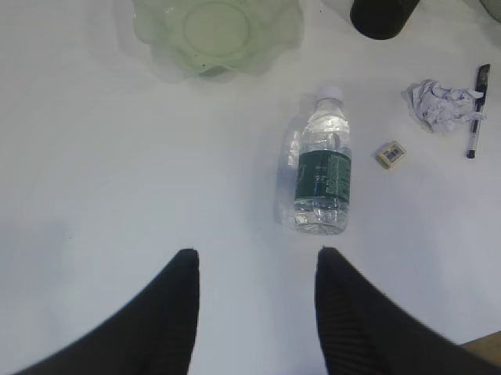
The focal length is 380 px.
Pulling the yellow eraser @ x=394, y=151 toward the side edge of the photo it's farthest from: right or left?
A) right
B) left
B
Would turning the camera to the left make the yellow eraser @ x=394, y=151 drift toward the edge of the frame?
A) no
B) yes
B
